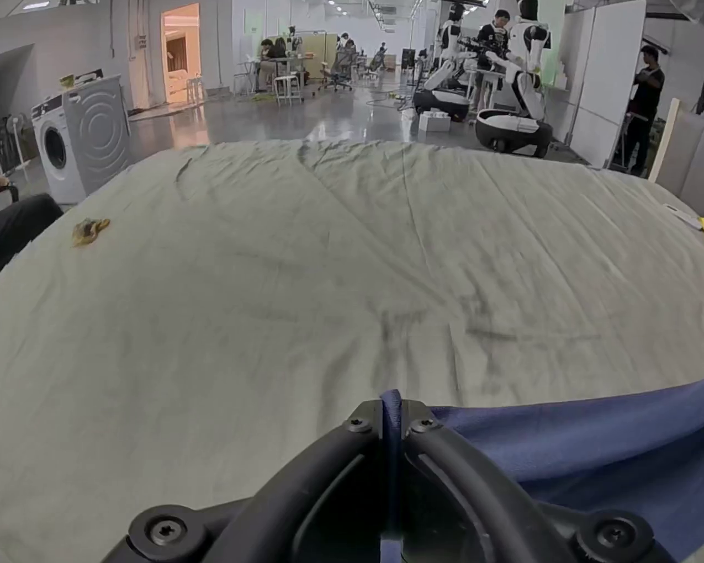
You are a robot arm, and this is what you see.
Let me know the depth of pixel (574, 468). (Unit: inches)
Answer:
roughly 4.1 inches
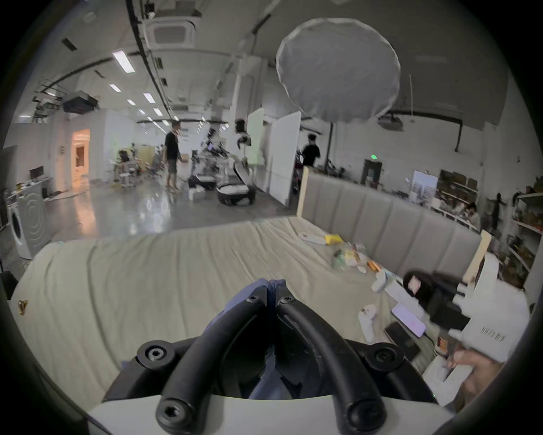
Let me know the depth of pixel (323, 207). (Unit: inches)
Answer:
roughly 39.2 inches
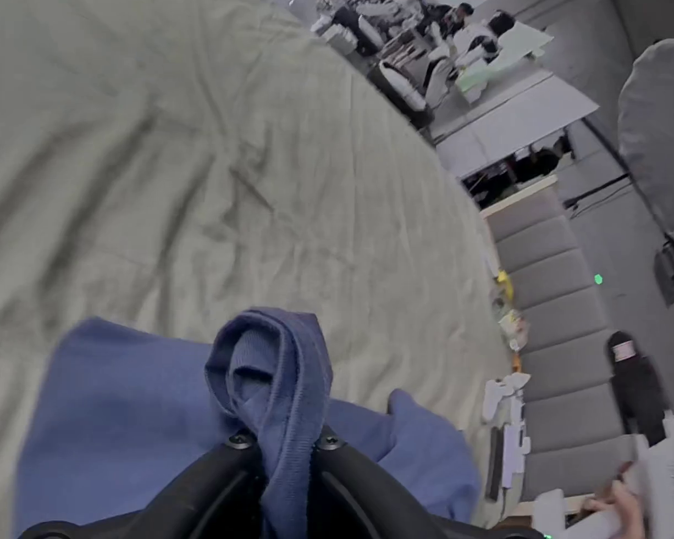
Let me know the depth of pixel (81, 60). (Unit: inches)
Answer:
roughly 7.2 inches
